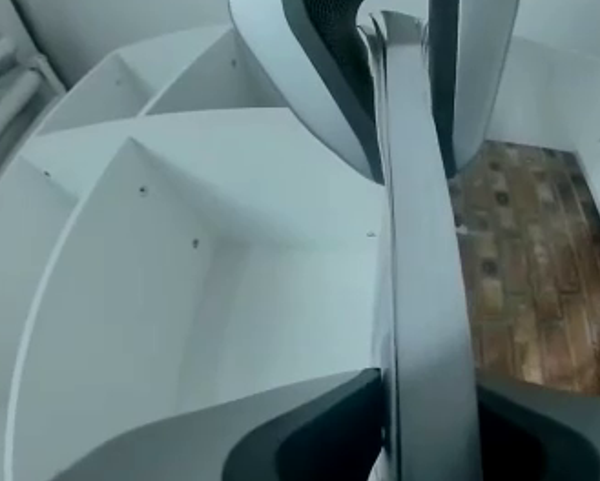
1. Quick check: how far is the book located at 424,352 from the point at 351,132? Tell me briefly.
approx 75 millimetres
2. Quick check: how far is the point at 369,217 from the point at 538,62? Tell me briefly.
approx 427 millimetres
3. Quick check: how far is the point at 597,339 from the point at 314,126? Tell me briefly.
approx 585 millimetres
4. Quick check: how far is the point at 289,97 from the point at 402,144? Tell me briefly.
approx 43 millimetres
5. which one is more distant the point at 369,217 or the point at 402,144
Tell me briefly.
Probably the point at 369,217.
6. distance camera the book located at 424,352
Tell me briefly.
Close to 74 millimetres.
